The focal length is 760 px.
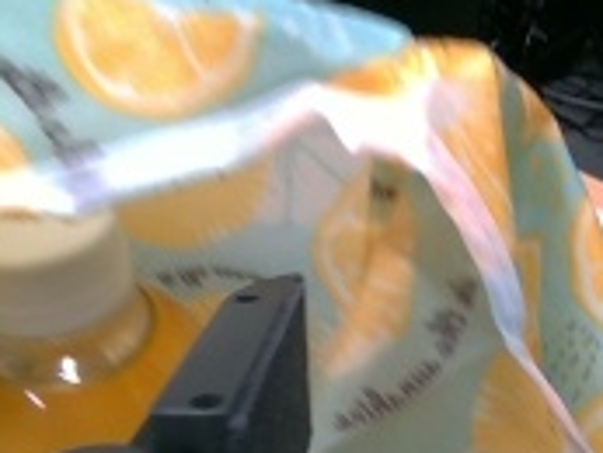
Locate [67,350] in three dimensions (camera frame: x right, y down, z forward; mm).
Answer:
(-44, 24, 153)

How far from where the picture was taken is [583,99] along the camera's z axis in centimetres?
195.8

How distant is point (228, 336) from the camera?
8.6 centimetres

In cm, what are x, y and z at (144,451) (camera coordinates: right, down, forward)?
(-1.4, 2.0, 6.9)

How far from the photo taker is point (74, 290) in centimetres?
14.8

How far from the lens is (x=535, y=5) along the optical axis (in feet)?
6.292

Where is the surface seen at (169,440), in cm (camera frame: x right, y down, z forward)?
(-1.2, 1.9, 6.9)

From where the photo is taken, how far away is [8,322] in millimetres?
149

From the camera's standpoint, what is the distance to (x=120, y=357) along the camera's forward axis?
15.9 centimetres

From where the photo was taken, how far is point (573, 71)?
6.848ft

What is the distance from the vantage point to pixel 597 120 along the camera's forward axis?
1.884 meters

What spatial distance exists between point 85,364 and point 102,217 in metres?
0.029

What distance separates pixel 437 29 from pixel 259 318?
5.720ft

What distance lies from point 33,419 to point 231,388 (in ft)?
0.316

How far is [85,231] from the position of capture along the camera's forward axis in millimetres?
148
